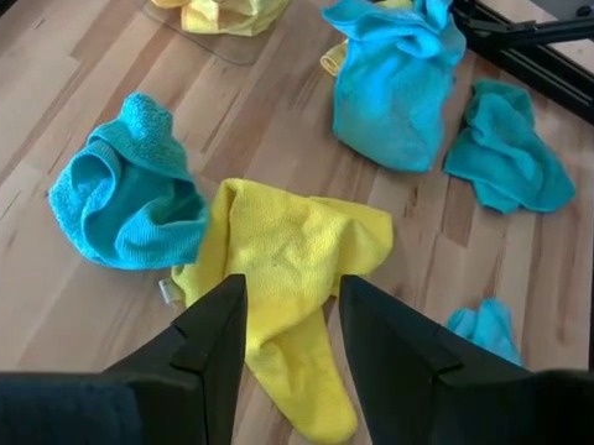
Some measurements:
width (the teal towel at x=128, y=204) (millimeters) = 108
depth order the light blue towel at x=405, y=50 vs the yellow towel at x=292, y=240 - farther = light blue towel
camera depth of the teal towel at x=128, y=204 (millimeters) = 302
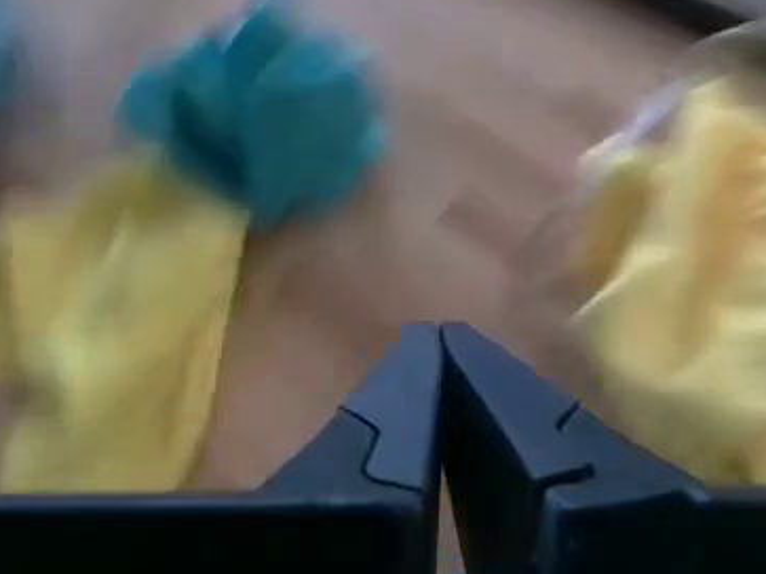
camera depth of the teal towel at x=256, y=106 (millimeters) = 352
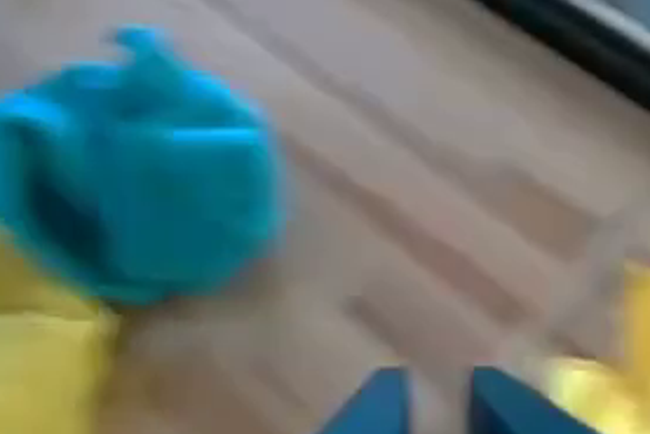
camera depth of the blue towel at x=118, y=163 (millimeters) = 327
